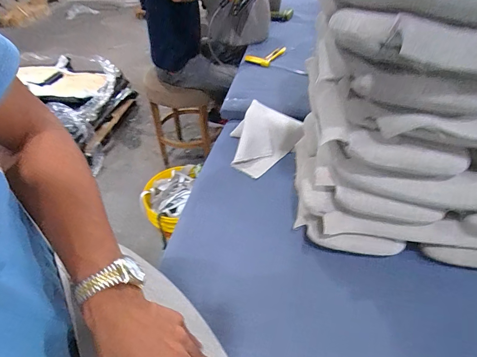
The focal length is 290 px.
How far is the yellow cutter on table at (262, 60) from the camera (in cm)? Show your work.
Endpoints: (244, 60), (285, 51)
Physical span ≈ 18.5 cm
Span in the image = √((285 - 244)² + (60 - 51)²) = 42 px
Distance from the camera = focal length · physical span / span in the image = 290 · 18.5 / 42 = 127.7 cm
